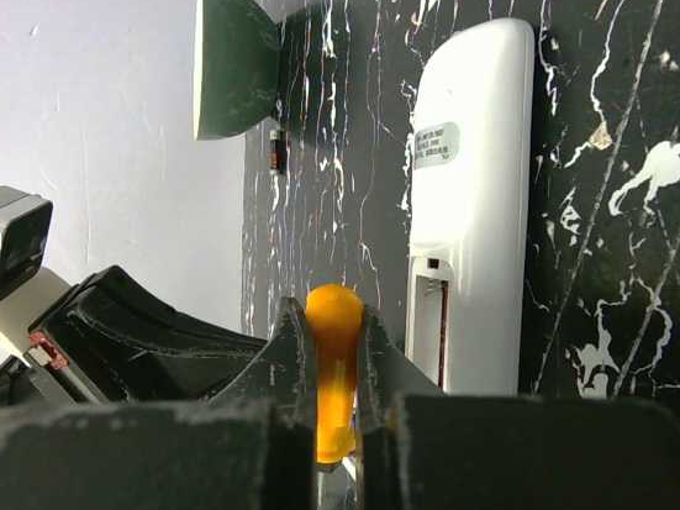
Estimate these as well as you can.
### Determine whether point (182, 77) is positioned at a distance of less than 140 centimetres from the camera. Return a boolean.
true

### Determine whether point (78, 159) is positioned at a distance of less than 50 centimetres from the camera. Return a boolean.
false

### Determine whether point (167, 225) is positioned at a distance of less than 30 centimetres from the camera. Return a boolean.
false

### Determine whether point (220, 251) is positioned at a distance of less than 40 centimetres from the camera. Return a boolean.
false

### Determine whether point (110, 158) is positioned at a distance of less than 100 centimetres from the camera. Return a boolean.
true

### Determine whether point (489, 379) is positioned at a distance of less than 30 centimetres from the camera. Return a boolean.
true

